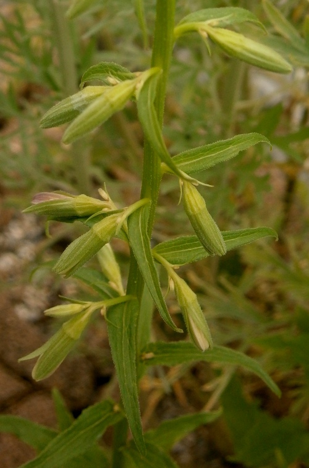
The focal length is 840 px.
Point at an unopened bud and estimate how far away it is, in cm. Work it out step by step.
Position in the image: (202, 221)
Edges: (183, 181), (219, 255)
Size in pixels = √((219 − 183)² + (255 − 181)²) = 82 px
Actual size ≈ 1.9 cm
Depth = focal length × actual size ÷ size in pixels = 840 × 1.9 ÷ 82 = 19.5 cm
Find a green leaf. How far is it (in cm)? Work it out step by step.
Position in the image: (126, 361)
Edges: (120, 303), (141, 452)
Size in pixels = √((141 − 120)² + (452 − 303)²) = 150 px
Actual size ≈ 3.8 cm
Depth = focal length × actual size ÷ size in pixels = 840 × 3.8 ÷ 150 = 21.3 cm
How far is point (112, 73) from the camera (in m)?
0.196
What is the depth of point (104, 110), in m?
0.179
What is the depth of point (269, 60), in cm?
18.8
